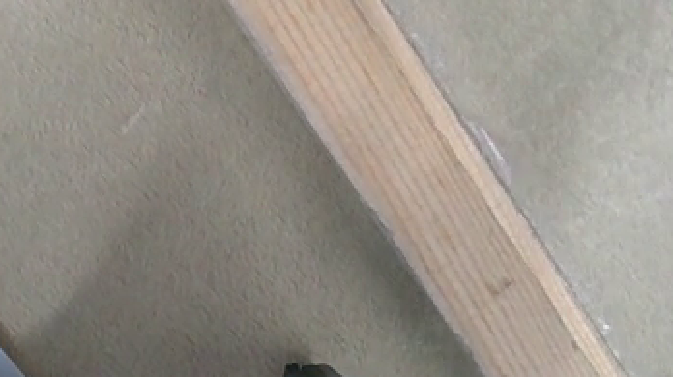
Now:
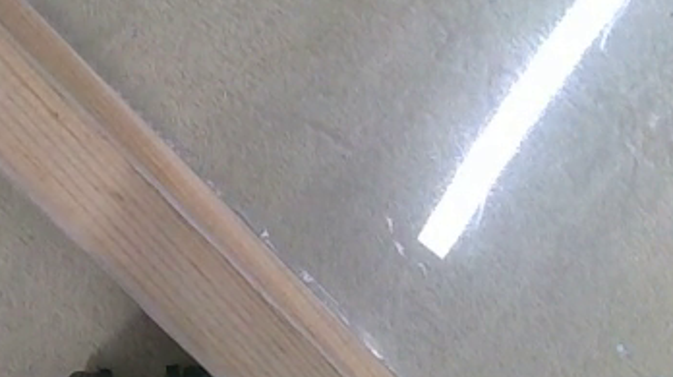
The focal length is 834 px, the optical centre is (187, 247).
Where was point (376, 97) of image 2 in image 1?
[526, 87]
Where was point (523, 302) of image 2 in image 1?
[654, 318]
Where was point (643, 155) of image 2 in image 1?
out of view
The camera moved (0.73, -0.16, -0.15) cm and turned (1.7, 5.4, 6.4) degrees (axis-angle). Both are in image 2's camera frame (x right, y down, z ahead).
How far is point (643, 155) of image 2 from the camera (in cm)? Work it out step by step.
In image 1: out of view, so can't triangulate
Depth: about 14.9 cm
